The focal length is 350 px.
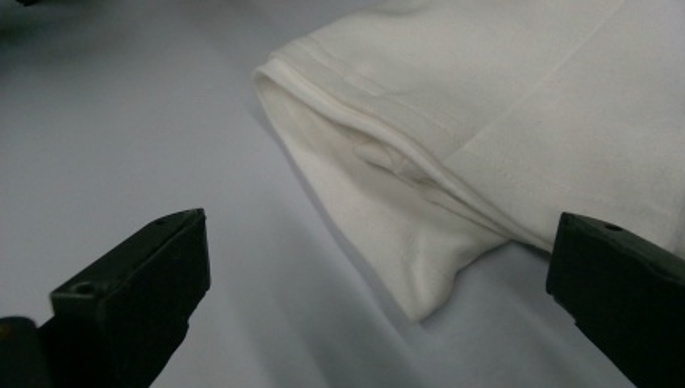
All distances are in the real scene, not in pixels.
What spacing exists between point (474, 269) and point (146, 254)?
98 millimetres

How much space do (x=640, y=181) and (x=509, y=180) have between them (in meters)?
0.03

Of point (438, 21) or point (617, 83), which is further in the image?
point (438, 21)

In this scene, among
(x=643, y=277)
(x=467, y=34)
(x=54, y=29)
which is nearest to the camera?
(x=643, y=277)

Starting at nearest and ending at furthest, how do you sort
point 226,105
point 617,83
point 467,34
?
point 617,83 < point 467,34 < point 226,105

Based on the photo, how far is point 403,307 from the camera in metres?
0.11

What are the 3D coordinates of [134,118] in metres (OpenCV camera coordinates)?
(-0.110, -0.041, 0.187)

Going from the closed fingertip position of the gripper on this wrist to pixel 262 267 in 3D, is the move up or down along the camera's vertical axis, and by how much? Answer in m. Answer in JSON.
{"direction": "down", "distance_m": 0.019}

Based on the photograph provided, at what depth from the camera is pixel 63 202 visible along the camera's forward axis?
168 millimetres

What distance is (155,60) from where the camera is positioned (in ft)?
0.68

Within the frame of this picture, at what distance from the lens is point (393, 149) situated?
0.12 metres

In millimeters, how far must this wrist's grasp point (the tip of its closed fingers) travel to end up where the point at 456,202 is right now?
30

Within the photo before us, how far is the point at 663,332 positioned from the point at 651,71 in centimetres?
8.7

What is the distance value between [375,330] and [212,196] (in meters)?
0.09

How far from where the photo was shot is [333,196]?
0.14 metres

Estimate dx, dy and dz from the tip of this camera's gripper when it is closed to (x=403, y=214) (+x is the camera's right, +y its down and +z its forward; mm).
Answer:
(13, -1, 12)

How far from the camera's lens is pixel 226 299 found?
13.0cm

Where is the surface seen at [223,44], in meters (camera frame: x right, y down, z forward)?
(-0.068, -0.087, 0.202)

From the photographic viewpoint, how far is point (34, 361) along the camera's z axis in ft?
0.15

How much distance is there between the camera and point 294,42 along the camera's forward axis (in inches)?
5.85

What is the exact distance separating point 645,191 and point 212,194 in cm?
14.9

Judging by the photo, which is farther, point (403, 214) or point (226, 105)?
point (226, 105)

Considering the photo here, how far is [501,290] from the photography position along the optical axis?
0.373 ft

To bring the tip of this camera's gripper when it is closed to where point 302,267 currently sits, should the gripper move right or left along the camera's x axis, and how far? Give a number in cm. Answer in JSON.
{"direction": "left", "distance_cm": 2.3}

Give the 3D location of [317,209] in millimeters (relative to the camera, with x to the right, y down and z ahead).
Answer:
(-9, 6, 141)

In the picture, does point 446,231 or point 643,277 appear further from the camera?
point 446,231
